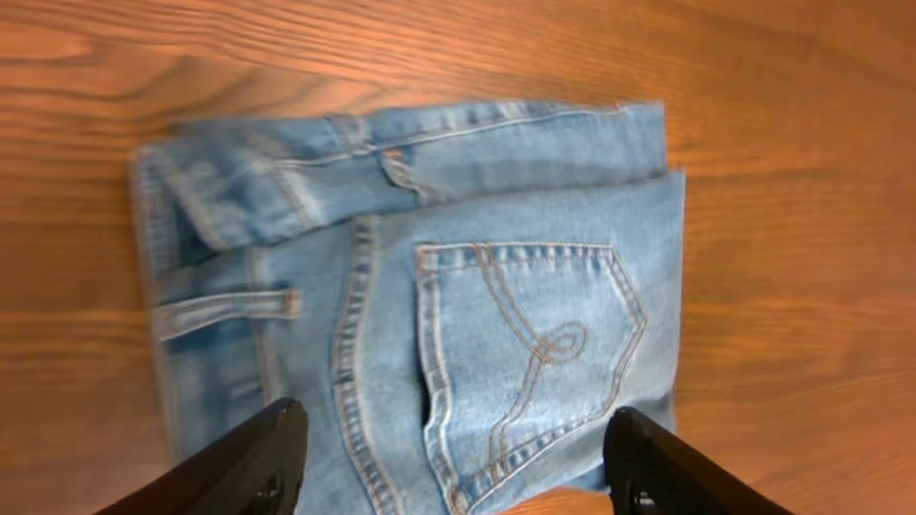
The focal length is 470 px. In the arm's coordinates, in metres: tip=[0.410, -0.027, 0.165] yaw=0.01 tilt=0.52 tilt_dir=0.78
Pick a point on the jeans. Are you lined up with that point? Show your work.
Jeans: pixel (411, 259)
Where the gripper would land: (352, 304)
Error right in the image ≈ 0.028 m
Error up in the image ≈ 0.020 m
Image right, in the arm's axes = (cos(yaw), sin(yaw)) = (cos(0.01), sin(0.01)) = (1.000, 0.010)
Image up, in the arm's axes = (-sin(yaw), cos(yaw)) = (-0.010, 1.000)
Move = error right · image right + error up · image up = 0.028 · (1.000, 0.010) + 0.020 · (-0.010, 1.000) = (0.028, 0.020) m
Target = tip + move = (0.410, -0.027) + (0.028, 0.020) = (0.438, -0.007) m
Length of the move = √(0.028² + 0.020²) = 0.034 m
Lined up (within 0.02 m)? 0.034 ≥ 0.02, so no
